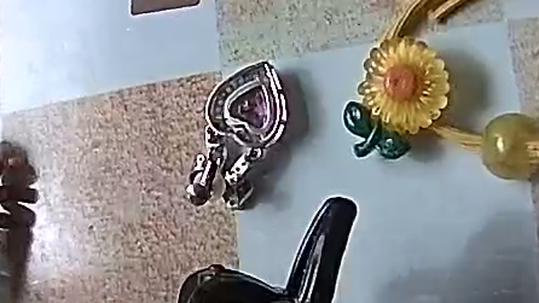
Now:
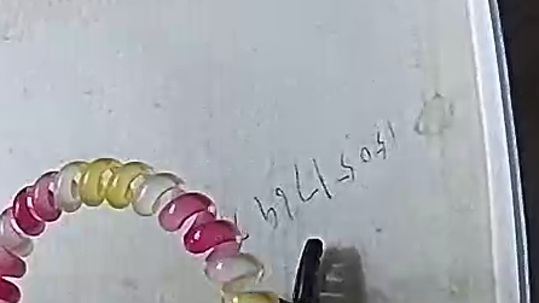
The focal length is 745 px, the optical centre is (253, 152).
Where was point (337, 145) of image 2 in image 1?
out of view
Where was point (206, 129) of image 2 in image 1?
out of view
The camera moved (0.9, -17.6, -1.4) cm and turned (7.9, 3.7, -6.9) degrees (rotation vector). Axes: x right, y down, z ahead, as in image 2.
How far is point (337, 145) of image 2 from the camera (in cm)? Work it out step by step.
Match in image 1: out of view, so can't triangulate
Estimated depth: about 21.9 cm
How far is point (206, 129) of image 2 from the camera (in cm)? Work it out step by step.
Match in image 1: out of view, so can't triangulate
Estimated depth: about 23.1 cm
